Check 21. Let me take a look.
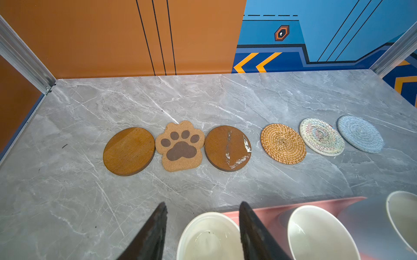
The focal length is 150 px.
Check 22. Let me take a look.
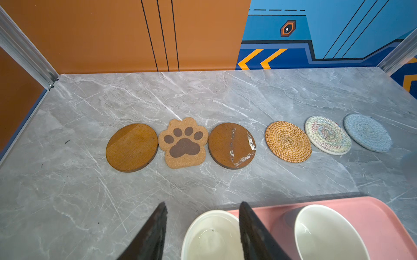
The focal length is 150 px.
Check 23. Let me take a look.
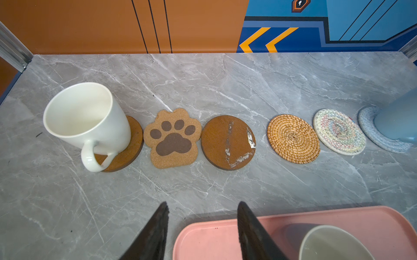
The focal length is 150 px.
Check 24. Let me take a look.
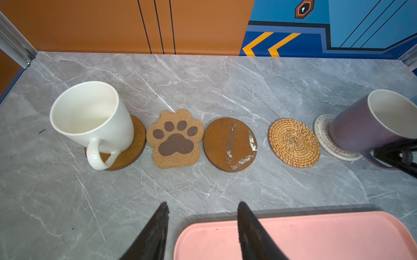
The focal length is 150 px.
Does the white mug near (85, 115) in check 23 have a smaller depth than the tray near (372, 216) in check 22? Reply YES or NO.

YES.

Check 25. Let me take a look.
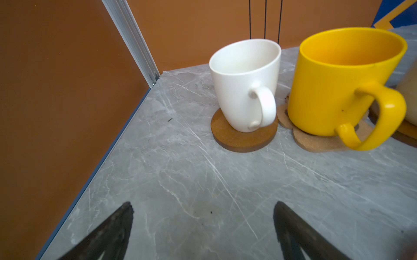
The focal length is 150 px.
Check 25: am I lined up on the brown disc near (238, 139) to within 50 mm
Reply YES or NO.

NO.

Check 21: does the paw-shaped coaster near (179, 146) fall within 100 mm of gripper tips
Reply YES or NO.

NO.

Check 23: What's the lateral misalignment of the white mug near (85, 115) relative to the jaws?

Left 187 mm.

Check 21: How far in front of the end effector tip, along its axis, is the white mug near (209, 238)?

82 mm.

